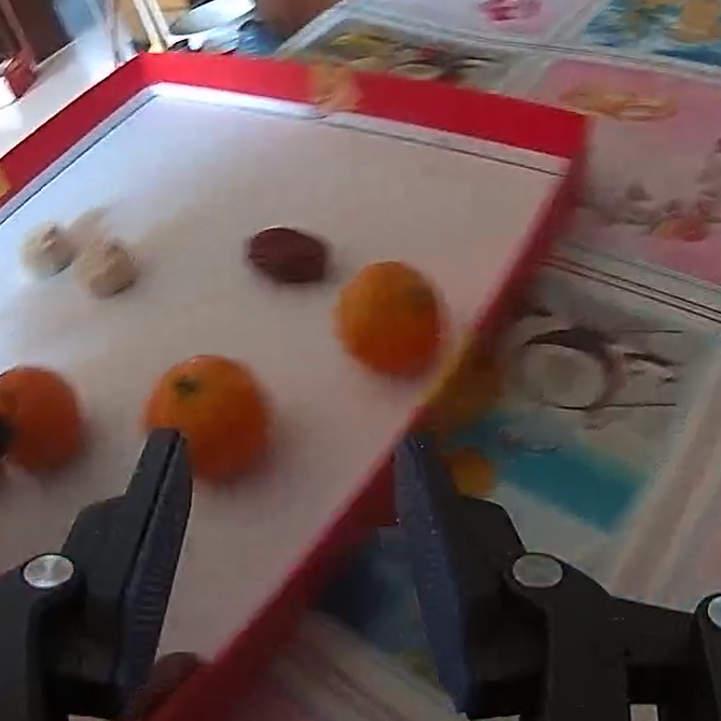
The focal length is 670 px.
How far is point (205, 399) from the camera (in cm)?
16.6
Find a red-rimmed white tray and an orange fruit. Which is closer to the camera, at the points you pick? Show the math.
Red-rimmed white tray: pixel (189, 154), depth ≈ 31.4 cm
Orange fruit: pixel (206, 398), depth ≈ 16.6 cm
Compare the depths: 16.6 < 31.4
Answer: orange fruit
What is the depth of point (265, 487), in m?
0.173
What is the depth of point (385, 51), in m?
0.355
